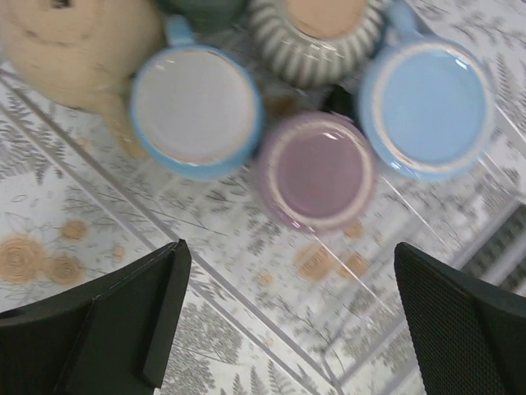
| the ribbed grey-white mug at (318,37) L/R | right |
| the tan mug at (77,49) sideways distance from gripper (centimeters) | left 12.7 |
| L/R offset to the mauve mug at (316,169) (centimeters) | right 1.6 |
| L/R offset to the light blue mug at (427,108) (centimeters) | right 9.4 |
